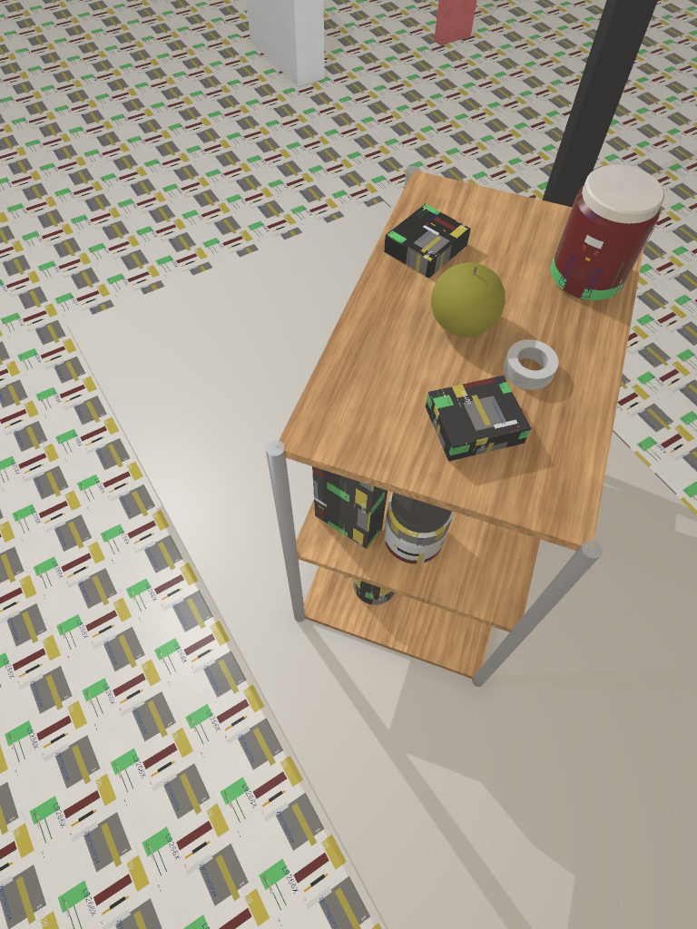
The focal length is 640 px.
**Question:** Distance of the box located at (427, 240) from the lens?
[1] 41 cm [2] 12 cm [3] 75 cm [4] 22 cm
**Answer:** 3

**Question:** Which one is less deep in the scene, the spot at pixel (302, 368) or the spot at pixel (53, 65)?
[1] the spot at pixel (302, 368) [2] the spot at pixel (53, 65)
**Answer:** 1

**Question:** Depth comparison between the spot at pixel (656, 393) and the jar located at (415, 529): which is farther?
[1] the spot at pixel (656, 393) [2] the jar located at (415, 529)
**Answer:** 1

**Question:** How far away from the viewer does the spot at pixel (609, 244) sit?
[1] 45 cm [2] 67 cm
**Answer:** 2

